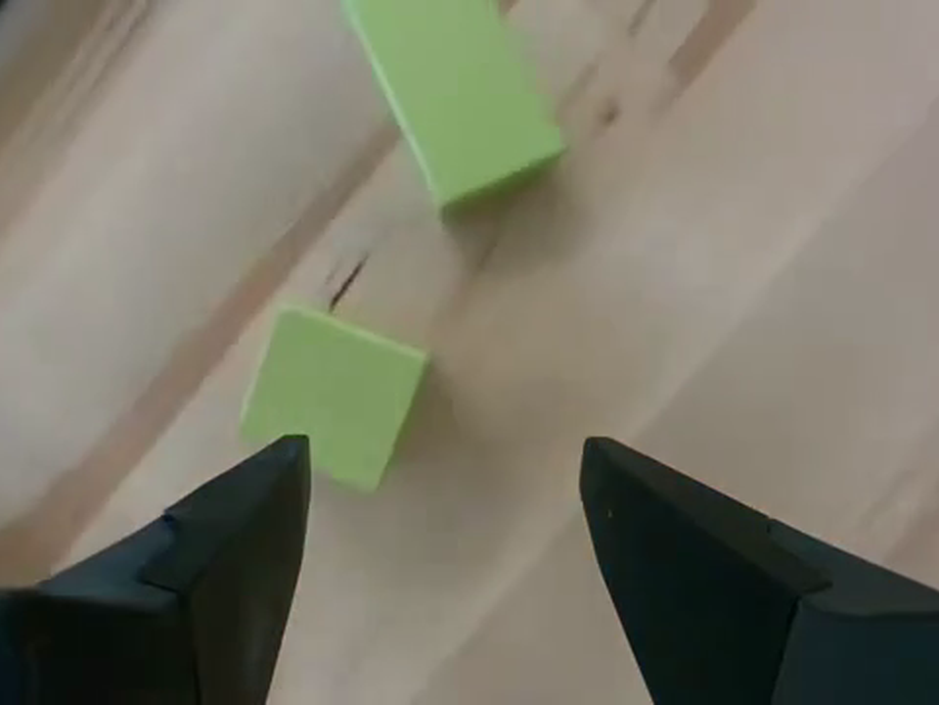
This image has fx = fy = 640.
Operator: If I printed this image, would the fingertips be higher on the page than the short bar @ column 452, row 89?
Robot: No
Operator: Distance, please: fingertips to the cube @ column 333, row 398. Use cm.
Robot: About 2.9 centimetres
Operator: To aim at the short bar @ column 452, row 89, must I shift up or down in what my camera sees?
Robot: Up
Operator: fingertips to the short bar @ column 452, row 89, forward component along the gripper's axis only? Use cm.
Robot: About 5.0 centimetres
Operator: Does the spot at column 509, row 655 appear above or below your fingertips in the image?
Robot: Below
